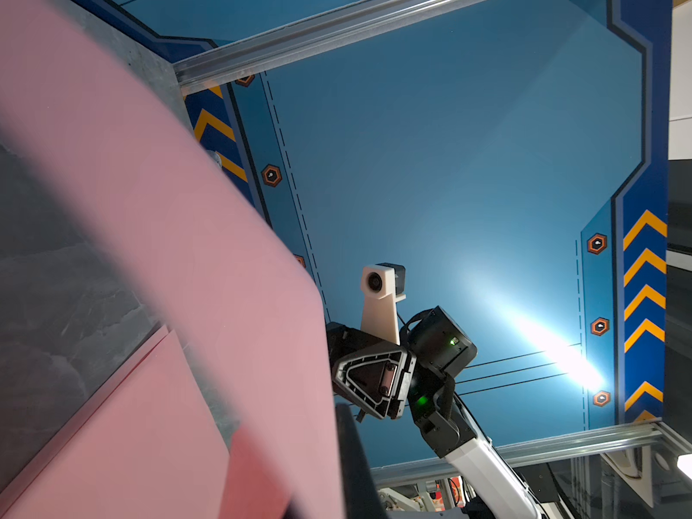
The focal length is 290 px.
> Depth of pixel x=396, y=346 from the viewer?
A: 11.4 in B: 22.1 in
A
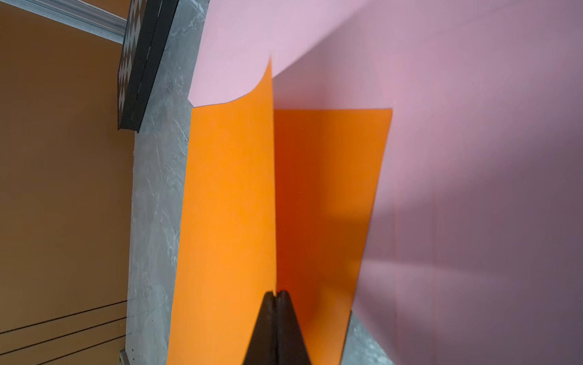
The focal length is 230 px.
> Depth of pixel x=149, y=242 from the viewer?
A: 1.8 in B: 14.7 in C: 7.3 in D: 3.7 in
B
